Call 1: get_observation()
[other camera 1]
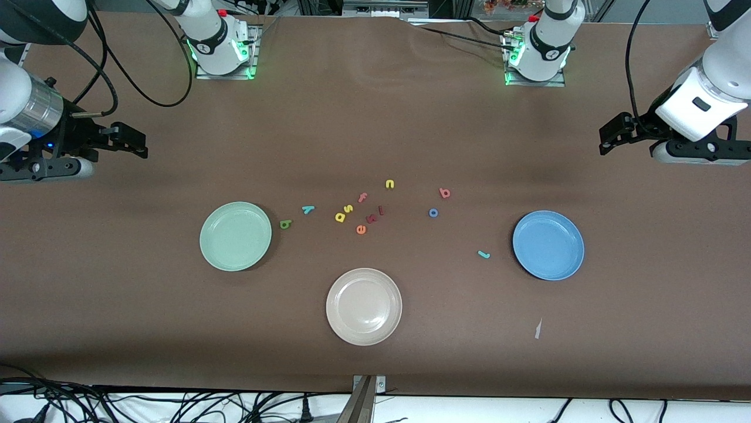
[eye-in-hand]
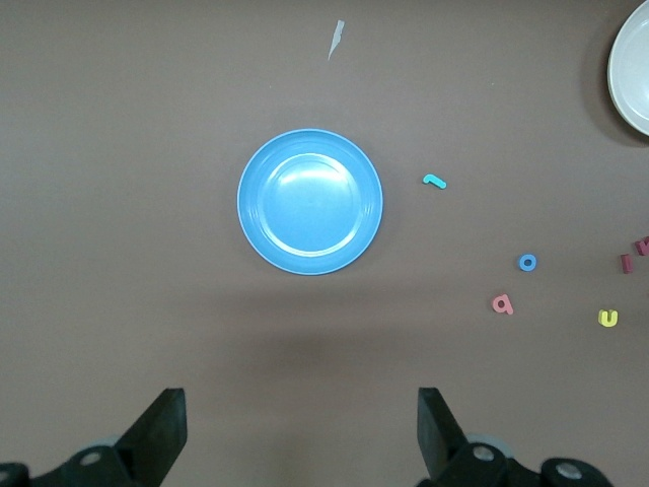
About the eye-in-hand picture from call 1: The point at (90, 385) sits 58.5 centimeters from the camera.
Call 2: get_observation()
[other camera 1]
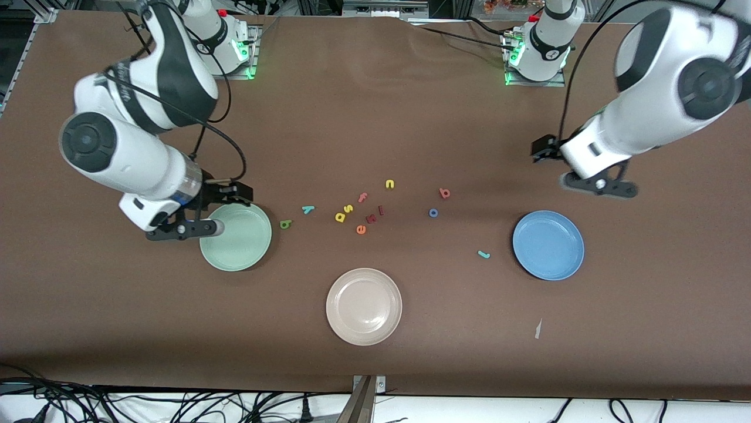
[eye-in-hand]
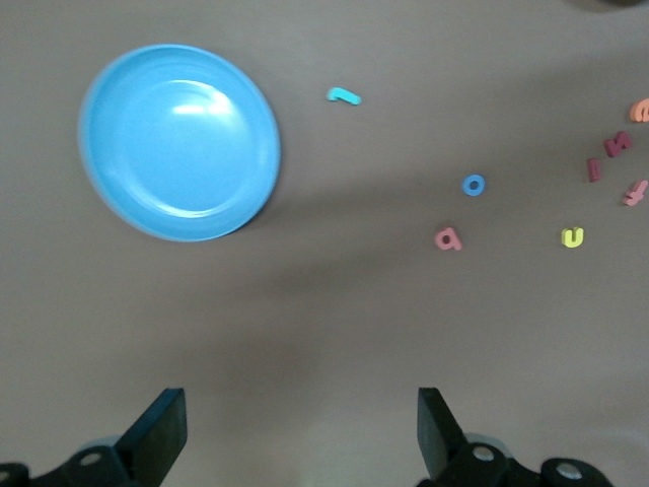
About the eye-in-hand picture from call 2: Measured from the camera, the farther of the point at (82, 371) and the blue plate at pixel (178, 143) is the point at (82, 371).
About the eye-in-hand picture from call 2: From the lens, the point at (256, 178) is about 42.8 centimeters away.
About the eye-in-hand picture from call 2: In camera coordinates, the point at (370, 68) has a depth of 41.4 centimeters.
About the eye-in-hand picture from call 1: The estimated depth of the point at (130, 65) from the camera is 53.2 centimeters.
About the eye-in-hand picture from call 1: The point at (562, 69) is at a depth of 53.7 centimeters.
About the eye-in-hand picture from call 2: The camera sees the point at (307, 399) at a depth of 53.2 centimeters.
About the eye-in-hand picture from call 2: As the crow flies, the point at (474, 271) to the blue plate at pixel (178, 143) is 37.8 centimeters.
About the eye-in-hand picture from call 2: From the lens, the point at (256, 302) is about 48.4 centimeters away.
